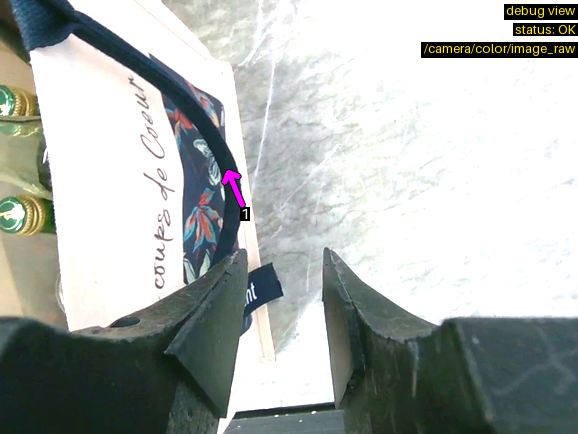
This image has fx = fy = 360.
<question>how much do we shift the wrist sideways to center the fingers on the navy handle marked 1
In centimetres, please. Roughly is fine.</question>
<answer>Just about 5 centimetres to the left.</answer>
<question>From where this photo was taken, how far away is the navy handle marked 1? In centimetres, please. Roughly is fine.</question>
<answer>Around 27 centimetres.</answer>
